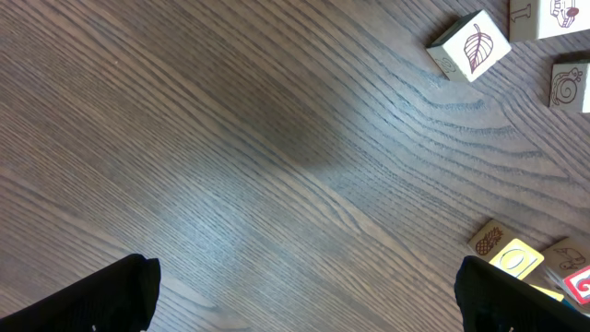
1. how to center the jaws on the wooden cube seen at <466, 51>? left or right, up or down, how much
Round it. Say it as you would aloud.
right: ten centimetres, then up: six centimetres
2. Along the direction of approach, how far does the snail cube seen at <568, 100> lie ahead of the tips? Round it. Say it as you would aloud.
twelve centimetres
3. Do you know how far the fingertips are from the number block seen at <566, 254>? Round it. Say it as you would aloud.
twenty-five centimetres
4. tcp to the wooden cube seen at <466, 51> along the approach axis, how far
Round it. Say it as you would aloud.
twelve centimetres
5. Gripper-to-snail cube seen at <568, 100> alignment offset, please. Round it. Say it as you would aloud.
right: eighteen centimetres, then up: three centimetres
